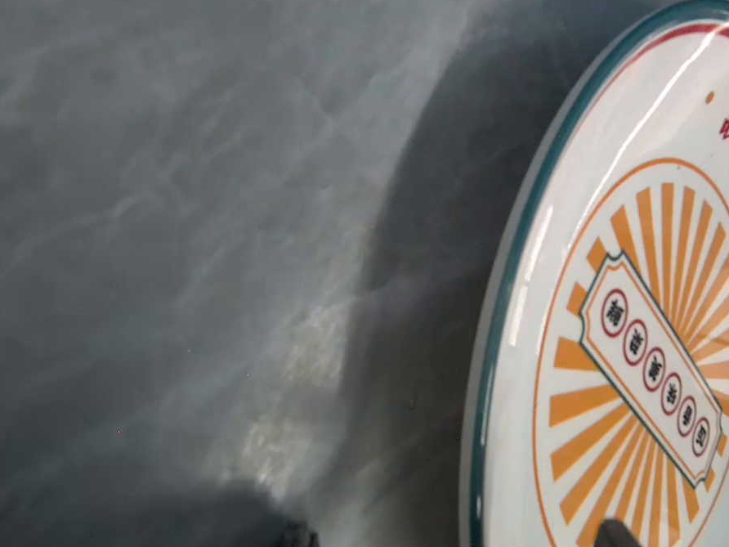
* **pixel x=162, y=508 depth estimate (centimetres):** 9
* **pixel x=207, y=187 depth (from camera) (centimetres):** 9
* **range to pixel x=48, y=263 (centimetres):** 8
* **pixel x=225, y=478 depth (from camera) (centimetres):** 10
* **lens-to-pixel x=379, y=81 distance (centimetres):** 11
* **range to pixel x=574, y=196 (centimetres):** 11
* **depth reading for pixel x=564, y=161 (centimetres):** 10
* **point-to-point distance pixel x=162, y=508–pixel x=574, y=196 (centimetres):** 9
